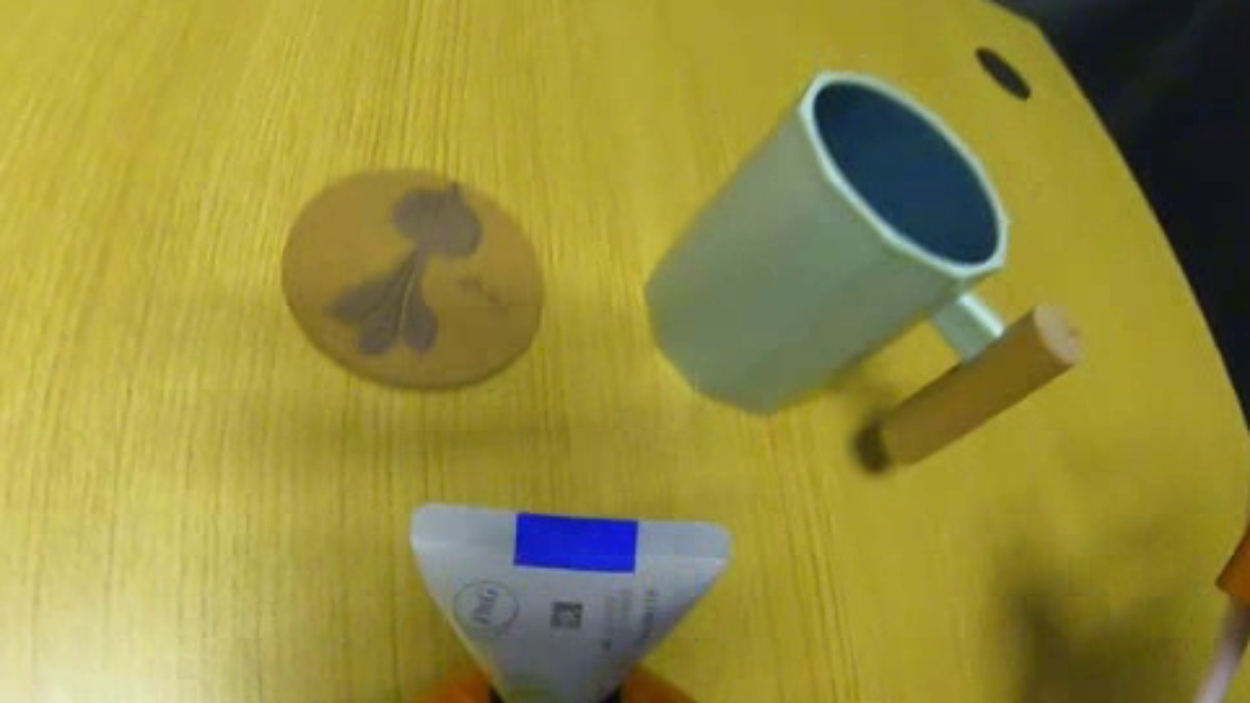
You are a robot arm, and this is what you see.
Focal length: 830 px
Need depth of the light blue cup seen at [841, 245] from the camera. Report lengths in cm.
about 19.8 centimeters
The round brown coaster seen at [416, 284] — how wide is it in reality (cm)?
about 7.9 centimeters
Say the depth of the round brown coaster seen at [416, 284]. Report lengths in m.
about 0.243 meters
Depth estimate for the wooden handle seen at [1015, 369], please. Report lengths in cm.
about 20.2 centimeters
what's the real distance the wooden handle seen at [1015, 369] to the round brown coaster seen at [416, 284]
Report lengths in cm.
about 17.3 centimeters
